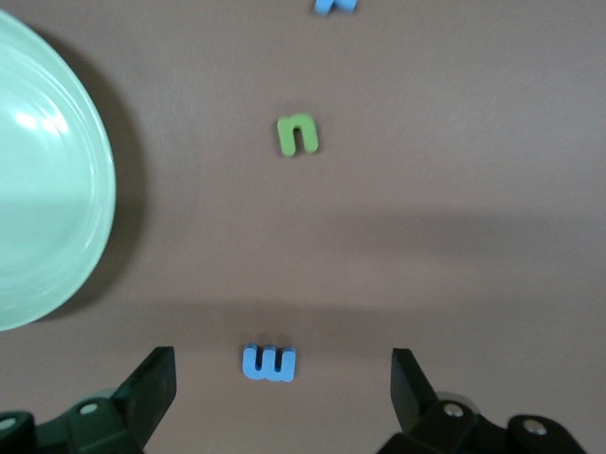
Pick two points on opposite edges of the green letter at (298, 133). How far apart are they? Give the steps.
True span: about 2.3 cm
Edge pixels: (280, 137), (316, 131)
Span in the image = sqrt((316 - 280)^2 + (137 - 131)^2) = 36 px
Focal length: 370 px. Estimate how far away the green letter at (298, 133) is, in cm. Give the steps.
Distance = focal length * true span / span in the image = 370 * 2.3 / 36 = 23.6 cm
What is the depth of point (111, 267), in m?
0.248
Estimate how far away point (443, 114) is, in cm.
23.5
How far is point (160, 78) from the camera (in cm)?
22.8
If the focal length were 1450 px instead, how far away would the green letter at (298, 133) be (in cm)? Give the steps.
Distance = focal length * true span / span in the image = 1450 * 2.3 / 36 = 92.6 cm
